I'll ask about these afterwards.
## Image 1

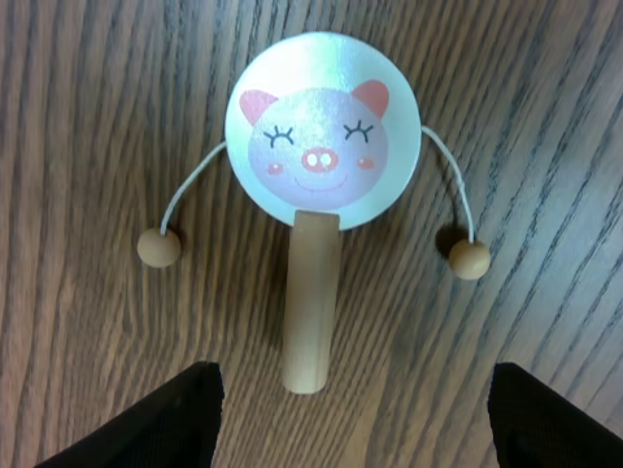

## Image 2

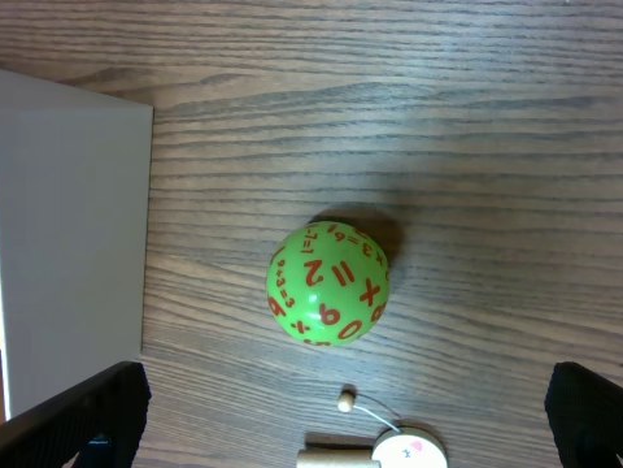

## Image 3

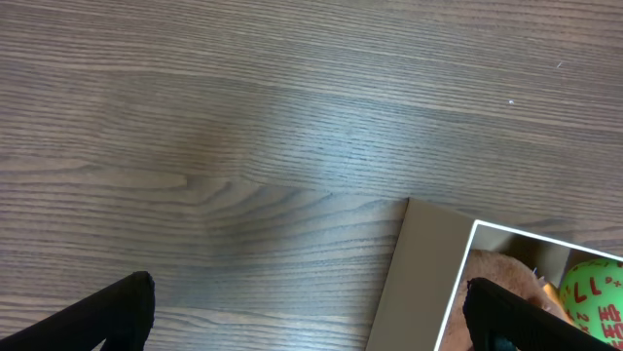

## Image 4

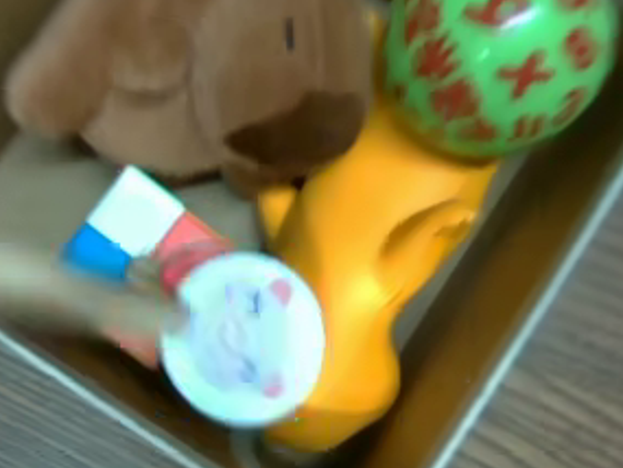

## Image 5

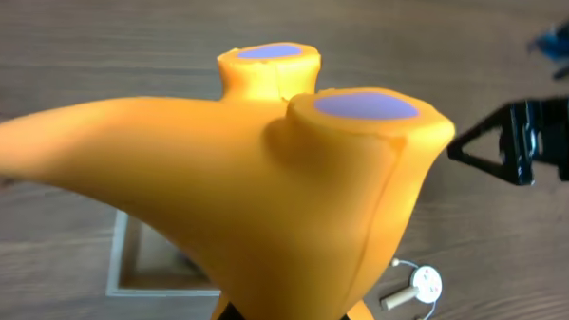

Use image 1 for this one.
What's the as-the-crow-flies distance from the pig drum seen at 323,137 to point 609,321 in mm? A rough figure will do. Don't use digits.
one hundred eleven millimetres
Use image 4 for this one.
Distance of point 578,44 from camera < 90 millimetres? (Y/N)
N
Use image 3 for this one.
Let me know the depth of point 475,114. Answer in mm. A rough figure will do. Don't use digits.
three hundred four millimetres
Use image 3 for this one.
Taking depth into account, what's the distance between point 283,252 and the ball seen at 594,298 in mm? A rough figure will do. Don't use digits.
two hundred forty millimetres
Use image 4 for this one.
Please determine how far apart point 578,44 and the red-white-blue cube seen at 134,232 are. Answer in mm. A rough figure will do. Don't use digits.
one hundred forty-four millimetres
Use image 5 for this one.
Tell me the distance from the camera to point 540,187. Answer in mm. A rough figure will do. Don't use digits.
five hundred thirty-eight millimetres
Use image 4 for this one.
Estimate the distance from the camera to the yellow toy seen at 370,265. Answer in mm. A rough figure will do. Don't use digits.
two hundred thirty-six millimetres
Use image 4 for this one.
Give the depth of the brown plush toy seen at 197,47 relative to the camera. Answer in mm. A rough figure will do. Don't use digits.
two hundred six millimetres
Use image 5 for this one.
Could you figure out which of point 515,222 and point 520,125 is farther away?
point 515,222
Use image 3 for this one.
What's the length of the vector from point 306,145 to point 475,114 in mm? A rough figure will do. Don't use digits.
one hundred sixty-six millimetres
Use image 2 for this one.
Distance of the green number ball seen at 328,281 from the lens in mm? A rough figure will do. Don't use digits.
one hundred ninety-five millimetres
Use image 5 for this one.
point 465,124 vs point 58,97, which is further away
point 465,124
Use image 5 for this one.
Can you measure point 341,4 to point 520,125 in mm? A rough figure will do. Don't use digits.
three hundred seventy-three millimetres
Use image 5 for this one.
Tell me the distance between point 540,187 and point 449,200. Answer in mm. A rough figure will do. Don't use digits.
two hundred one millimetres
